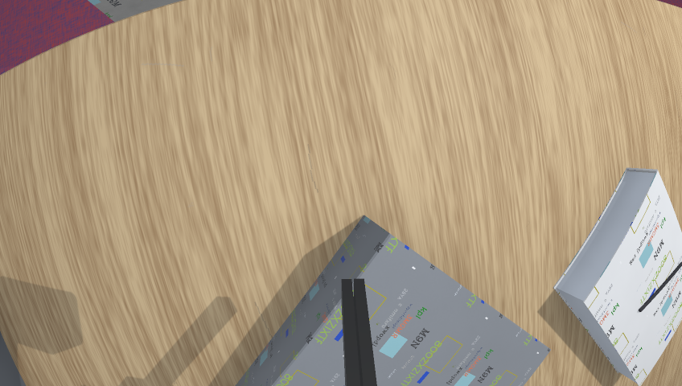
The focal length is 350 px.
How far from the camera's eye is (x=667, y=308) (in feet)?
0.726

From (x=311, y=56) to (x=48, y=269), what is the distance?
0.735ft

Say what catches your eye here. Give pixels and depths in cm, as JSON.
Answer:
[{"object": "book", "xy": [629, 275], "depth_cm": 20.4}]

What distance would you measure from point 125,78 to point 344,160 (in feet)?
0.469

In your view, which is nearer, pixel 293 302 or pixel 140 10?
pixel 293 302

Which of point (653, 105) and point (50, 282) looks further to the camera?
point (653, 105)

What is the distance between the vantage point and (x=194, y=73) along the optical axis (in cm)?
18.3

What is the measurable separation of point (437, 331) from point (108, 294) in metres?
0.198

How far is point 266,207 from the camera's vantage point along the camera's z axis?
0.196 meters

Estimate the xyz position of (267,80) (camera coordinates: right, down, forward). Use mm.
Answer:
(-42, -63, 189)

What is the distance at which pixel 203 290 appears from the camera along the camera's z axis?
194mm

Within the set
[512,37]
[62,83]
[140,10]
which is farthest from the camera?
[140,10]

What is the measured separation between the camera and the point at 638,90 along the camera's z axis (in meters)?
0.233

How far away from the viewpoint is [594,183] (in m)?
0.231

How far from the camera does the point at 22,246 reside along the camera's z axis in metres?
0.172

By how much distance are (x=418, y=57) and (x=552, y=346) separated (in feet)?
0.827

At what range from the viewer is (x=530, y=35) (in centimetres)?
21.1

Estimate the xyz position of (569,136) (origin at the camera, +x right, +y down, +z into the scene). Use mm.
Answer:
(171, -42, 223)
